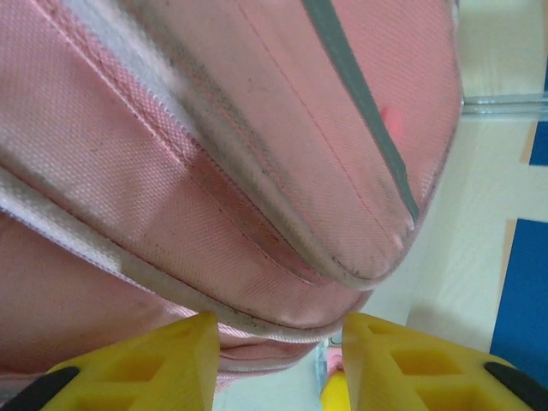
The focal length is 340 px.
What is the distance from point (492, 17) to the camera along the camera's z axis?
0.53 m

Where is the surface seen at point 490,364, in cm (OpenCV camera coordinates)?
(4.1, 3.0, 6.3)

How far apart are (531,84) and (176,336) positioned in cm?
78.9

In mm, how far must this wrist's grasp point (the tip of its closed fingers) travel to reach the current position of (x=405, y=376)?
40

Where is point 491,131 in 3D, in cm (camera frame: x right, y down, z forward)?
(45.4, -15.3, 69.5)

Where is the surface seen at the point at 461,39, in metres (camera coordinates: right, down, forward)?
(0.331, -0.292, 0.588)

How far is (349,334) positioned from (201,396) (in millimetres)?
38

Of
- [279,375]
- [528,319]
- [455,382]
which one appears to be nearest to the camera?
[455,382]

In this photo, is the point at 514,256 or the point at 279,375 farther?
the point at 514,256

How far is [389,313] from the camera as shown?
532 mm

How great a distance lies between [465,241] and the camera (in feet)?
2.12

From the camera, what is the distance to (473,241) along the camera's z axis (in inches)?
25.12

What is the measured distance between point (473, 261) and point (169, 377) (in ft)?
2.27

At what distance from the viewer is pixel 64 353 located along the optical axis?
0.324 ft

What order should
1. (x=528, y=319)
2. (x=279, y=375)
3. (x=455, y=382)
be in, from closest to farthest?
(x=455, y=382), (x=279, y=375), (x=528, y=319)

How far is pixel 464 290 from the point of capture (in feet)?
2.03

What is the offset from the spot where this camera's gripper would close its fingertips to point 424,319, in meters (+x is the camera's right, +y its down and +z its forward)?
(0.283, 0.183, 0.542)

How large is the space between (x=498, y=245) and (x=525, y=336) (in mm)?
157

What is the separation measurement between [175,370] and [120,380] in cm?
1.3

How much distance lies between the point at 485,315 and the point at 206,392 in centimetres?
65.5

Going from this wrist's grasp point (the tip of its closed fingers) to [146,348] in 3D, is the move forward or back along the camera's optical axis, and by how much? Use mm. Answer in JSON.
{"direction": "back", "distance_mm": 21}

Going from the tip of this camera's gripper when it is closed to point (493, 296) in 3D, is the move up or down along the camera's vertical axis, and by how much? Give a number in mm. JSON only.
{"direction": "down", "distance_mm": 128}

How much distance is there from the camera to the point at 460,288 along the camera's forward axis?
0.62 m

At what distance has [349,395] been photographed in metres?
0.09

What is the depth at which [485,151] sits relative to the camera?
0.69 m

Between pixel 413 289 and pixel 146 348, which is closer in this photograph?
pixel 146 348

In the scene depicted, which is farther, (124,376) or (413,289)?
(413,289)
